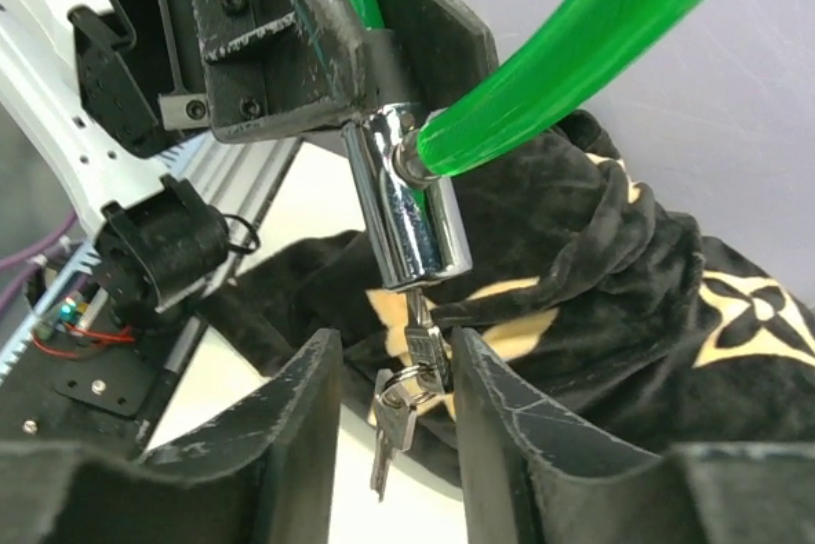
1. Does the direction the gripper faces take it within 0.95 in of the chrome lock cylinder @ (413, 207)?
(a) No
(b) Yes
a
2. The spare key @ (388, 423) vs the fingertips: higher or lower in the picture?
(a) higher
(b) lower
b
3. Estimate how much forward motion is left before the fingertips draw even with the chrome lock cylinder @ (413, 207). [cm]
1.0 cm
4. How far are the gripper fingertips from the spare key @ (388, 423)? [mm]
20 mm
